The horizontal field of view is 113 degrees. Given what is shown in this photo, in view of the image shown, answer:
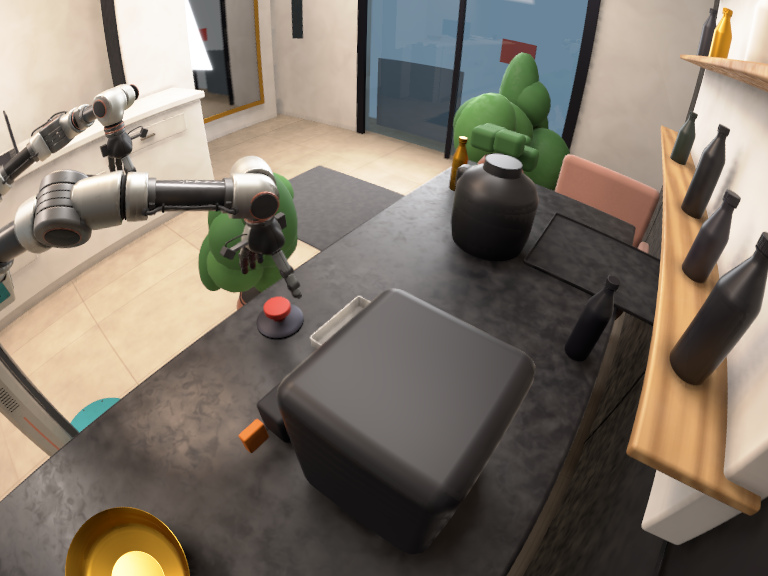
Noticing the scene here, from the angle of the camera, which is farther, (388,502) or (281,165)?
(281,165)

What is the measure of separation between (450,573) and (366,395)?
389 mm

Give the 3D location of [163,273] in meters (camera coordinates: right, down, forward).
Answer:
(-1.497, -0.098, 2.360)

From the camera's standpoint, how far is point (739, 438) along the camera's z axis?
30.2 cm

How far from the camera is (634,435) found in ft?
1.176

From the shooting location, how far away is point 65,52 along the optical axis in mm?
2277

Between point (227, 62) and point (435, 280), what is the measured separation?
13.923ft

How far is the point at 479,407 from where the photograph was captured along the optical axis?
42.4cm

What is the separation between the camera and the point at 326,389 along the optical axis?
43.8cm

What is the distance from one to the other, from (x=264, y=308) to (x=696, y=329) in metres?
0.853

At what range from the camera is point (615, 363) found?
1.817 m

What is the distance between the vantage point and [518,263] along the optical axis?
1.157 m

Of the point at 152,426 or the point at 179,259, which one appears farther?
the point at 179,259

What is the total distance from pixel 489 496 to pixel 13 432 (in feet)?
7.771

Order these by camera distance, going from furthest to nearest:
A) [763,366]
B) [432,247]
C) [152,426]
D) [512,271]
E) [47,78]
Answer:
[47,78] > [432,247] > [512,271] > [152,426] > [763,366]

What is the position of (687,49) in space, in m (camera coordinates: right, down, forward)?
(2.276, -1.789, 1.904)

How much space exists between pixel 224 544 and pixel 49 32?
415.5cm

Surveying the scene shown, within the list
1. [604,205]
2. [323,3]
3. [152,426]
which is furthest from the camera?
[323,3]

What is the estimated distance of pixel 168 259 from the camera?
2.474m

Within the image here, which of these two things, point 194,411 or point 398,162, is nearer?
point 194,411

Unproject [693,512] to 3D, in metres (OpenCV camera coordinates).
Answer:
(0.417, 0.302, 0.346)

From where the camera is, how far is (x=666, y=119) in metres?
2.325

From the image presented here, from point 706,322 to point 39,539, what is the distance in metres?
1.188
